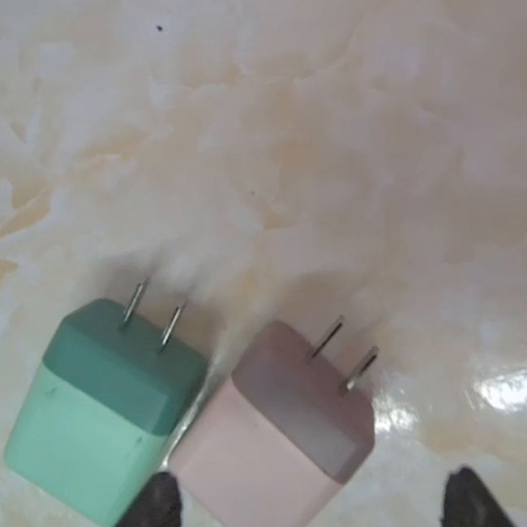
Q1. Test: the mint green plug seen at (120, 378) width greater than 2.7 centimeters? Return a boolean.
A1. True

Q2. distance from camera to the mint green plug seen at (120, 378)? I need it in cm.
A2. Roughly 14.8 centimeters from the viewpoint.

